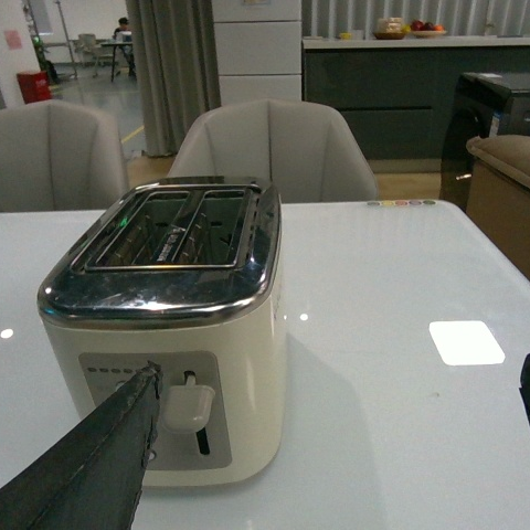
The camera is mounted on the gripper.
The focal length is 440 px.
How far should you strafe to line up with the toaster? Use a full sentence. Taken left-right from the claw, the toaster is located 7.5 centimetres left.
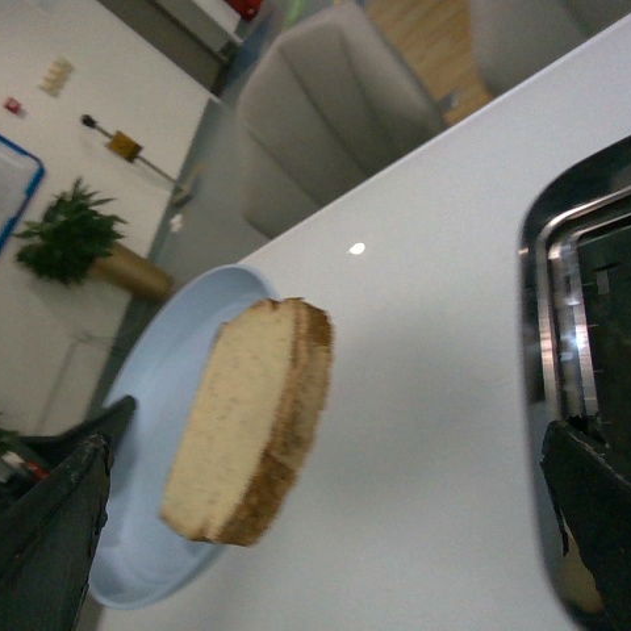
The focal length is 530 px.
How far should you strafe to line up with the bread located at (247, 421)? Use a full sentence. Taken left-right from the claw, the bread located at (247, 421) is located 1.3 centimetres left.
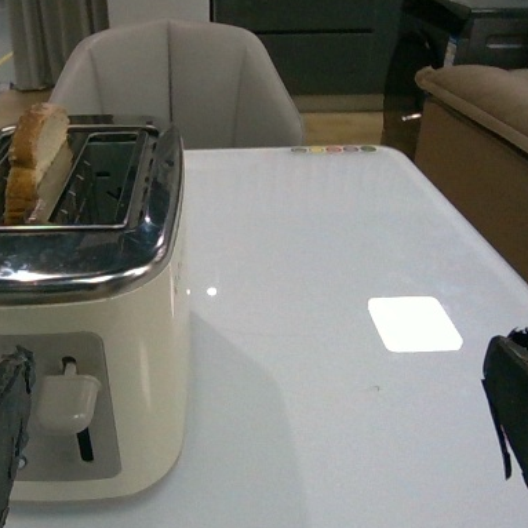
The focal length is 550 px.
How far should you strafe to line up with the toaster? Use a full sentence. Taken left-right from the claw, the toaster is located 7.6 centimetres left.
